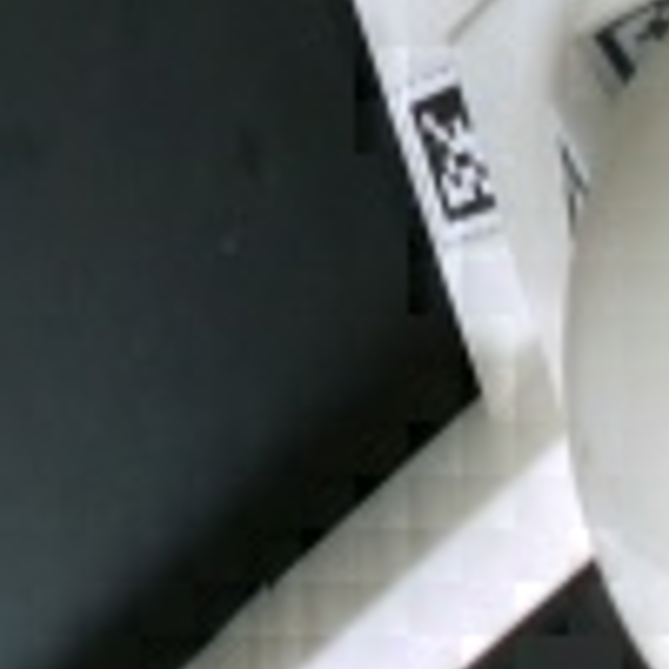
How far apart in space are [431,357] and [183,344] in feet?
0.211

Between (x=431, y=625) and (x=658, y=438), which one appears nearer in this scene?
(x=658, y=438)

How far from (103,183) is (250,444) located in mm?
54

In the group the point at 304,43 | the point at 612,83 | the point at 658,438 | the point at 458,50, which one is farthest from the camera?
the point at 304,43

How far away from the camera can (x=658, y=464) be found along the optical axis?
134mm

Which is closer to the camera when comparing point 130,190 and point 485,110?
point 485,110

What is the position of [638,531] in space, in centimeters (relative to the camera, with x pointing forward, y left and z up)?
(13.7, -3.9, -1.4)

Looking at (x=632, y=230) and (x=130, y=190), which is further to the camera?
(x=130, y=190)

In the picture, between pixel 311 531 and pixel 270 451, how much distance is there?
0.017 m

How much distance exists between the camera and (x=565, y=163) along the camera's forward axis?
18.9 cm

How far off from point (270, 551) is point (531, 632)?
0.241 feet

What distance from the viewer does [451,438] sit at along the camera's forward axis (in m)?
0.275

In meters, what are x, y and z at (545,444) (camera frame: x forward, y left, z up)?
(0.251, -0.050, -0.015)

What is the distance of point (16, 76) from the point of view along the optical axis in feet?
0.833

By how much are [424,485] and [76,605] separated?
0.096m

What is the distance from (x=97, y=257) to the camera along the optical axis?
0.265m

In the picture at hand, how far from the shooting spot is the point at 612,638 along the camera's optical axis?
298mm

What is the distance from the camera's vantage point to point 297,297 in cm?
27.0

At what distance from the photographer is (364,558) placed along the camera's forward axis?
0.268 meters

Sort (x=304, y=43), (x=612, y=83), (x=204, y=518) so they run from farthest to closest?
1. (x=204, y=518)
2. (x=304, y=43)
3. (x=612, y=83)

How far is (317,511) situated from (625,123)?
153 millimetres

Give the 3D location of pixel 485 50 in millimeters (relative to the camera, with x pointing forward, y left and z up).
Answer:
(195, -28, 30)

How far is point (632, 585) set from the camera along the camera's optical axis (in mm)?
140
